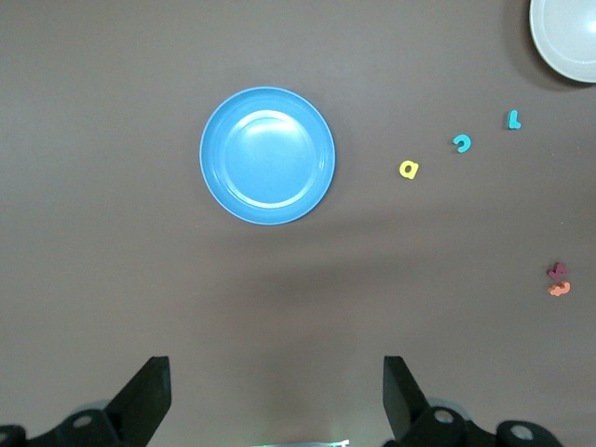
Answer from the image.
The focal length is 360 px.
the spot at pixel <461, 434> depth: 9.7 centimetres
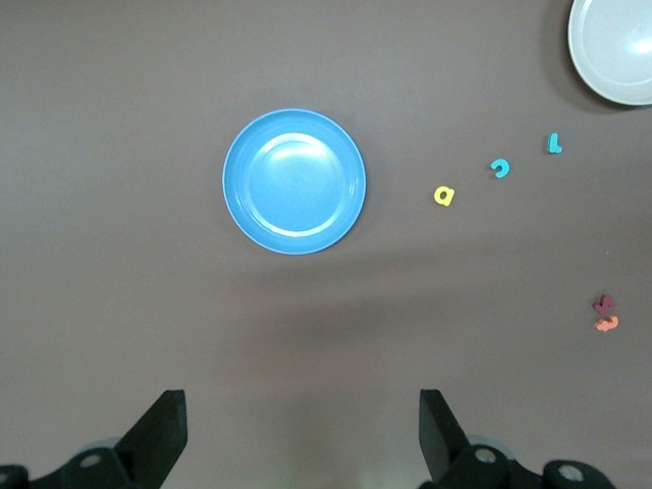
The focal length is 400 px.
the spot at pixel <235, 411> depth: 64.2 centimetres
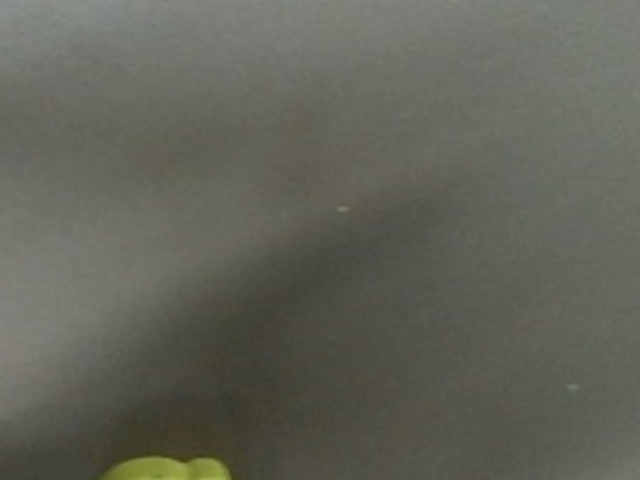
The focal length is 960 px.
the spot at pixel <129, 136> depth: 15.6 centimetres
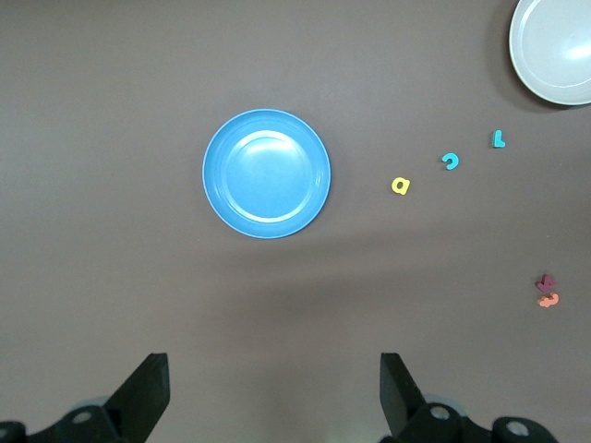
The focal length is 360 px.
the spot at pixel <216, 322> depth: 62.1 centimetres
